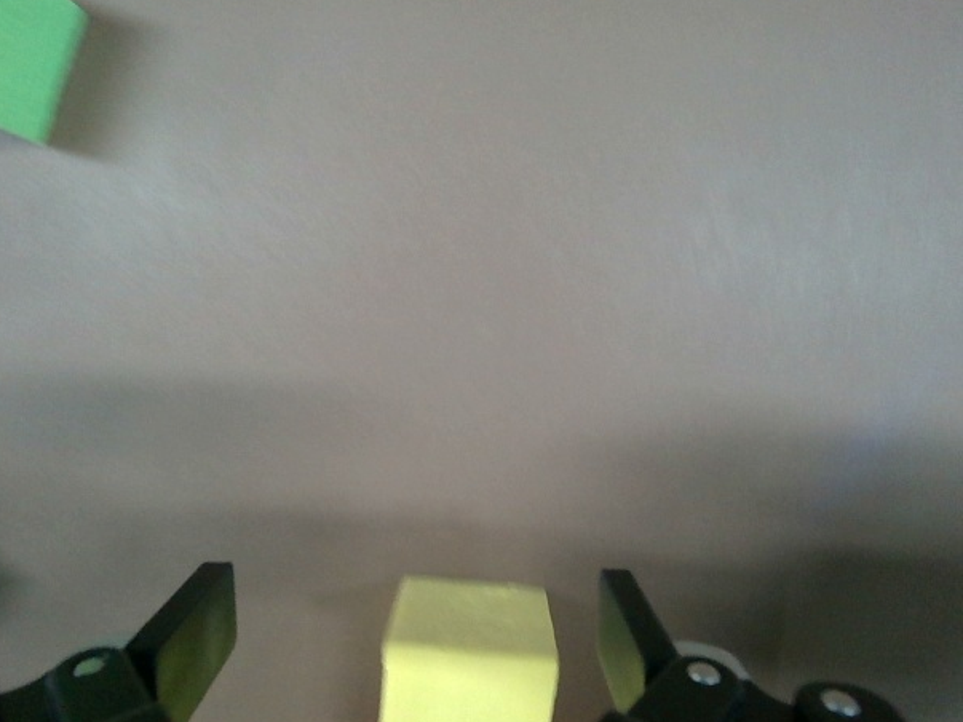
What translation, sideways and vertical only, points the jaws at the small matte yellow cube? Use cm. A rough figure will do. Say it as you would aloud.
one centimetre right, four centimetres down

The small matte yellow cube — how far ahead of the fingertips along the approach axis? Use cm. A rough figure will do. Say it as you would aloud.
four centimetres

